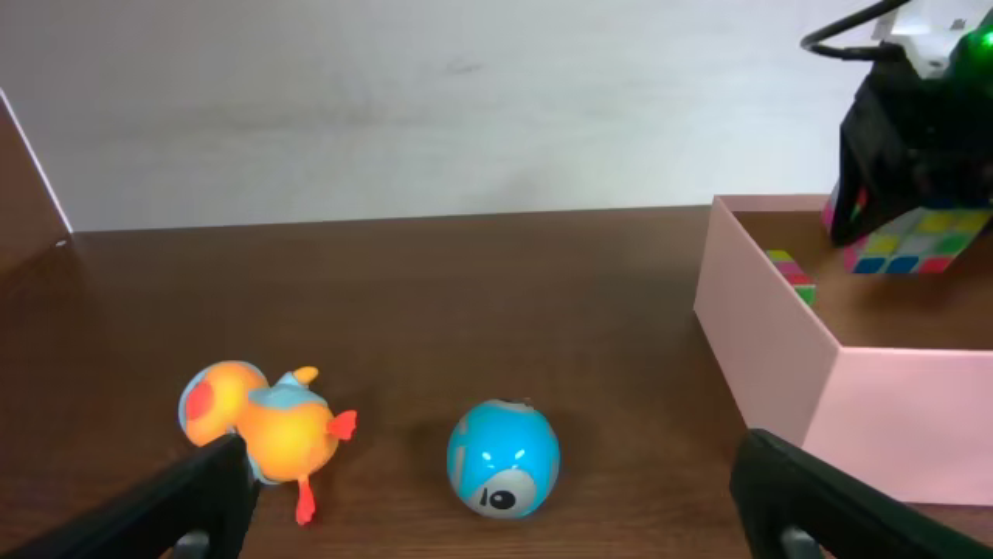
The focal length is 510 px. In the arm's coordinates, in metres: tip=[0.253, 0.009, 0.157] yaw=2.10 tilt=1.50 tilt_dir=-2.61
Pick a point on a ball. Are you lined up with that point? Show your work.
Ball: at (501, 443)
Where the gripper would land, going straight down: below the picture
Error right in the picture: about -0.002 m
Error up in the picture: about 0.106 m
Picture right, in the arm's axes = (cos(yaw), sin(yaw)) = (cos(2.10), sin(2.10)) = (-0.505, 0.863)
Picture up, in the arm's axes = (-sin(yaw), cos(yaw)) = (-0.863, -0.505)
Move = error right * picture right + error up * picture up = -0.002 * (-0.505, 0.863) + 0.106 * (-0.863, -0.505) = (-0.090, -0.055) m
Goal = tip + move = (0.253, 0.009) + (-0.090, -0.055) = (0.163, -0.046) m
Length of the move = sqrt((-0.090)^2 + (-0.055)^2) = 0.105 m
Lined up (within 0.02 m)? 0.105 >= 0.02, so no
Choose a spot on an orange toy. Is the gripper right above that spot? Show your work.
Orange toy: at (281, 418)
Where the gripper would land, going straight down: below the picture
Error right in the picture: about -0.123 m
Error up in the picture: about 0.133 m
Picture right, in the arm's axes = (cos(yaw), sin(yaw)) = (cos(2.10), sin(2.10)) = (-0.505, 0.863)
Picture up, in the arm's axes = (-sin(yaw), cos(yaw)) = (-0.863, -0.505)
Move = error right * picture right + error up * picture up = -0.123 * (-0.505, 0.863) + 0.133 * (-0.863, -0.505) = (-0.053, -0.173) m
Goal = tip + move = (0.253, 0.009) + (-0.053, -0.173) = (0.200, -0.164) m
Length of the move = sqrt((-0.053)^2 + (-0.173)^2) = 0.181 m
Lined up (within 0.02 m)? 0.181 >= 0.02, so no
